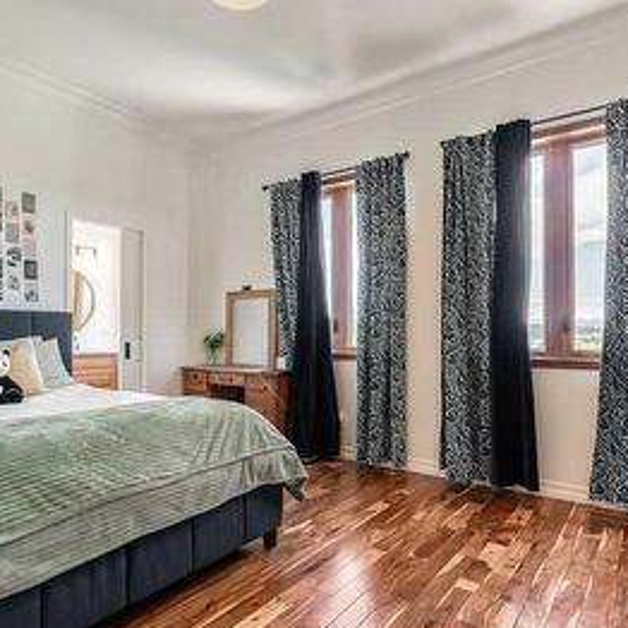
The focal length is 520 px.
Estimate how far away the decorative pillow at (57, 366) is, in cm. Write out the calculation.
Edges: (46, 338), (60, 388)
Actual span ≈ 32.9 cm
Apparent span = √((60 - 46)² + (388 - 338)²) = 52 px
Depth = focal length · actual span / apparent span = 520 · 32.9 / 52 = 329.0 cm
